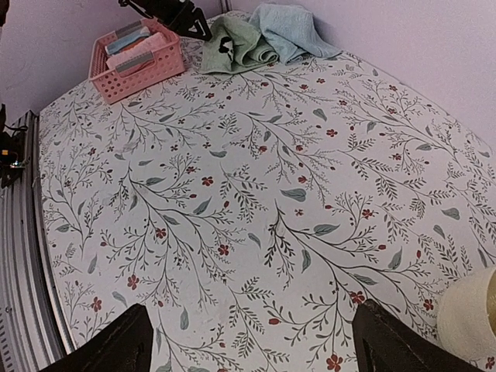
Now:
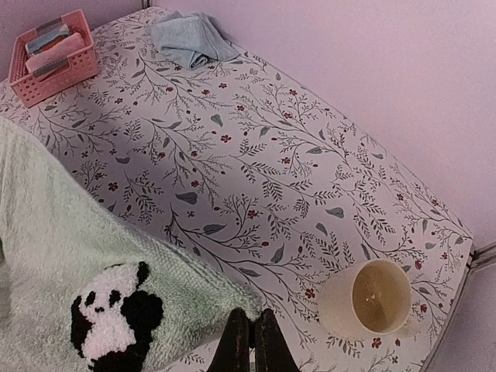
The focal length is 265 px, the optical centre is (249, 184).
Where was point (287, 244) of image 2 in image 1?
[405, 248]
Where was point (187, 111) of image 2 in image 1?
[287, 105]
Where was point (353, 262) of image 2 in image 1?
[471, 269]
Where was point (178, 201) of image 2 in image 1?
[284, 198]
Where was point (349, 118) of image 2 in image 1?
[451, 115]
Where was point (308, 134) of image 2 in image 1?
[415, 130]
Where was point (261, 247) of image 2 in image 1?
[378, 251]
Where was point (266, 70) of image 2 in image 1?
[362, 66]
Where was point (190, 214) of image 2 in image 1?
[298, 212]
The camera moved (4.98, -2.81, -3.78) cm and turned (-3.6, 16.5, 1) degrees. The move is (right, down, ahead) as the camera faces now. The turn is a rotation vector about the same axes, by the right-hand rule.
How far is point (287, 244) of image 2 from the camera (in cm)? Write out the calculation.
Match in image 1: (405, 248)
Lens distortion: too large to triangulate
Estimated depth ≈ 35.9 cm
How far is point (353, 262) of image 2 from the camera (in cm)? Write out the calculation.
Match in image 1: (471, 269)
Lens distortion: too large to triangulate
Estimated depth ≈ 35.5 cm
